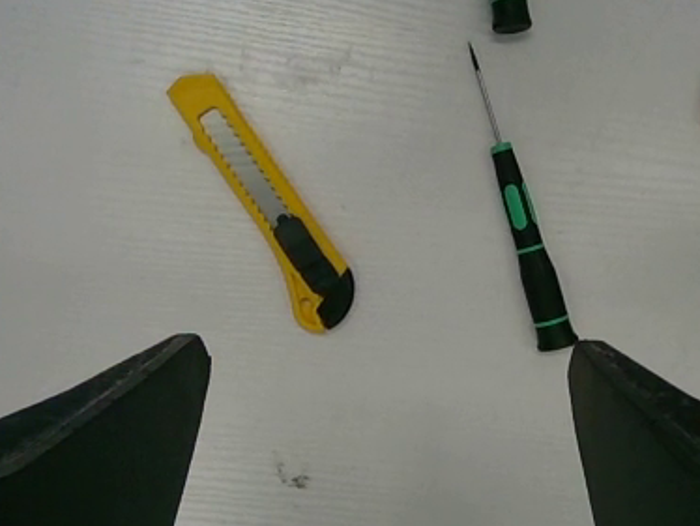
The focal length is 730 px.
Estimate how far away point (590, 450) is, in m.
0.14
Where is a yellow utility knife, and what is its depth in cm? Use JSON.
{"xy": [262, 204], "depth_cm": 32.7}
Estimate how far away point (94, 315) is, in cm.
32.8
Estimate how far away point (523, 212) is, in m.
0.33
